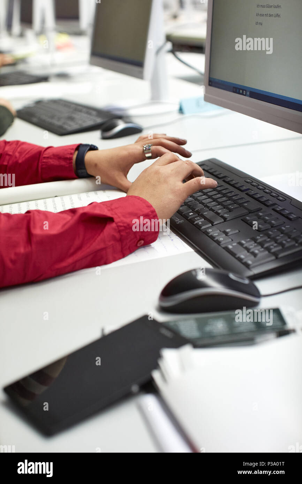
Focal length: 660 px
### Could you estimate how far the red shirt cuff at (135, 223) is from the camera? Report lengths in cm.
Somewhere near 93.2 cm.

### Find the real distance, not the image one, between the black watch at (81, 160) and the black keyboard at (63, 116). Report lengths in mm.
Close to 362 mm.

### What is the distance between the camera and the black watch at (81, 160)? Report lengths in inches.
Looks like 45.0 in.

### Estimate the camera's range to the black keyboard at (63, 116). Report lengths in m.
Its depth is about 1.469 m.

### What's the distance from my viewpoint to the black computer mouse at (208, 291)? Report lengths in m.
I'd say 0.820 m.

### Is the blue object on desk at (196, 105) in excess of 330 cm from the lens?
no

